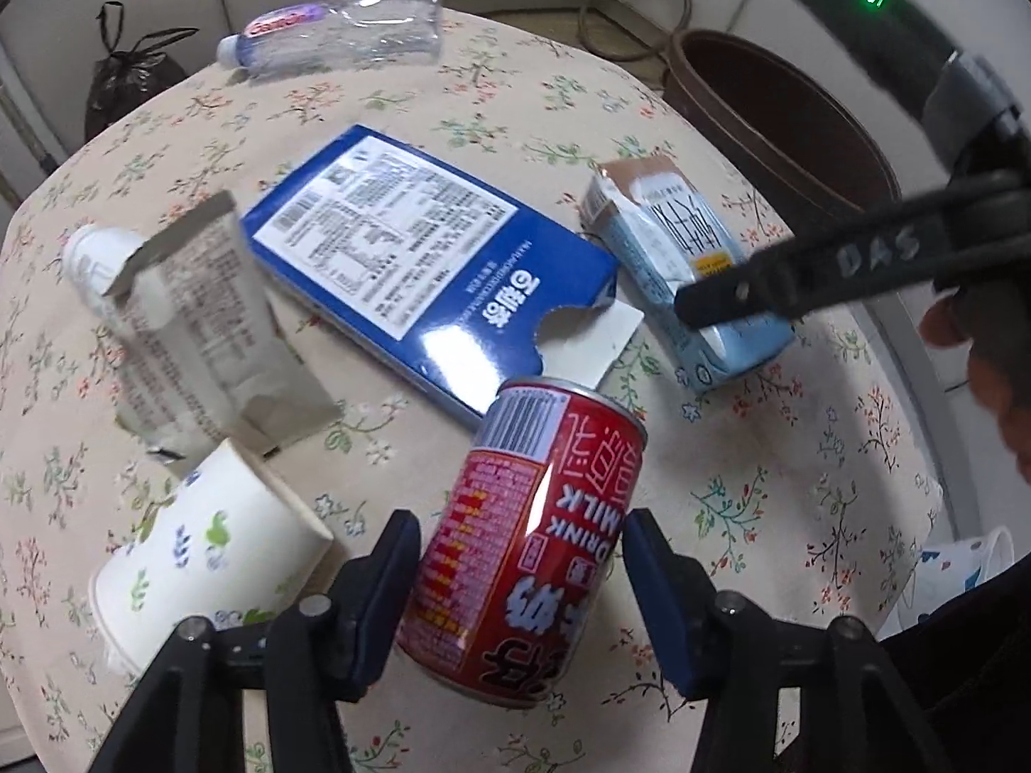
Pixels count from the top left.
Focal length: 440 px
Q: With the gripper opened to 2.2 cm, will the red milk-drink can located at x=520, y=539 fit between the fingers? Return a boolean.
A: false
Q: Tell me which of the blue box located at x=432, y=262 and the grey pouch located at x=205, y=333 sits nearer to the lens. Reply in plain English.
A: Should be the grey pouch.
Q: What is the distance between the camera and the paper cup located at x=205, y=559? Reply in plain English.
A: About 9.7 cm from the camera.
